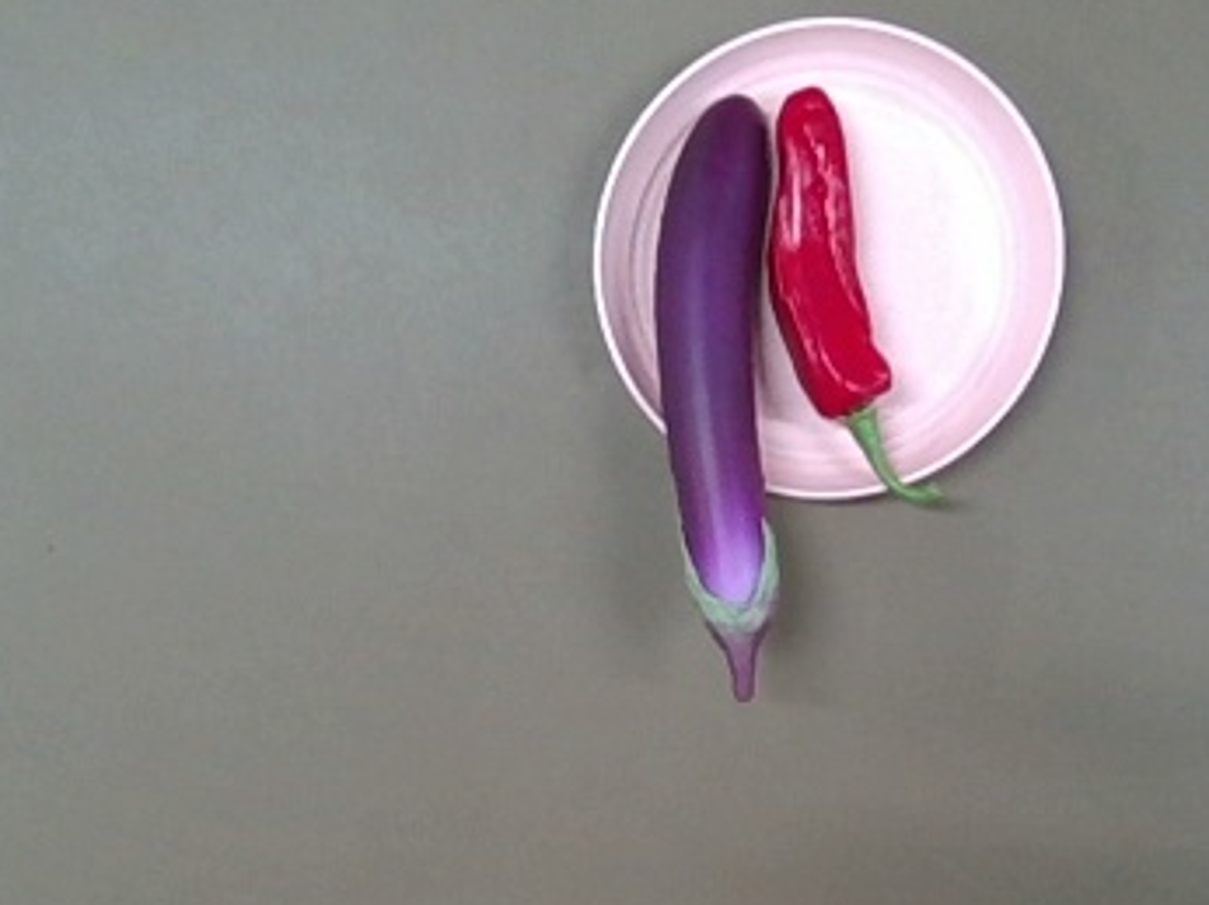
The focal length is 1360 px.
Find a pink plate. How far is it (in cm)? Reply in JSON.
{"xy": [948, 165], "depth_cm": 58.3}
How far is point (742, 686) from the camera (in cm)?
56.1
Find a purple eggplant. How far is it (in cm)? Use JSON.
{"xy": [725, 172], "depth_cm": 54.5}
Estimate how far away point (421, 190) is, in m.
0.595
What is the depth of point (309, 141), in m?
0.593
